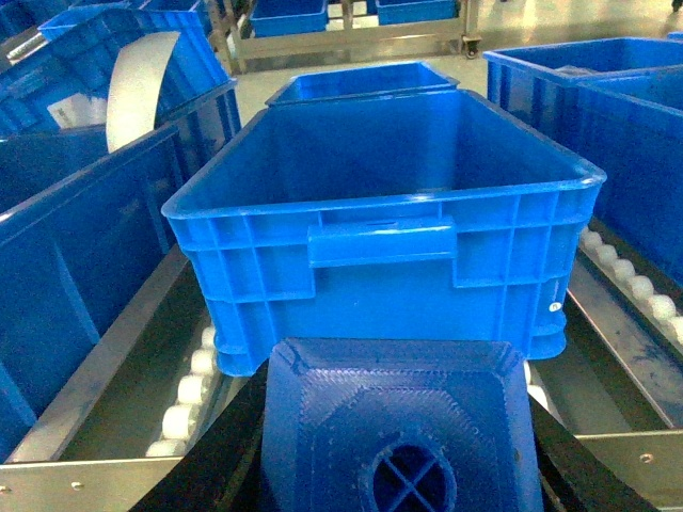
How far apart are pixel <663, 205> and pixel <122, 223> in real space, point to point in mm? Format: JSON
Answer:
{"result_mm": 607}
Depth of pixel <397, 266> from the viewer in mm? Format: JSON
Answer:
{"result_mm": 318}
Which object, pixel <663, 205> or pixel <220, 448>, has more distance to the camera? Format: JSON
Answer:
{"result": "pixel <663, 205>"}
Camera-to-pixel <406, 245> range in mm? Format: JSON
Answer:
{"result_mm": 294}
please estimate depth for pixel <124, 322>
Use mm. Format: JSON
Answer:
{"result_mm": 452}
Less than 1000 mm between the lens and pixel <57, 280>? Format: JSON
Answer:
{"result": true}
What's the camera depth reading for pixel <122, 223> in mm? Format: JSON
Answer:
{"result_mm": 505}
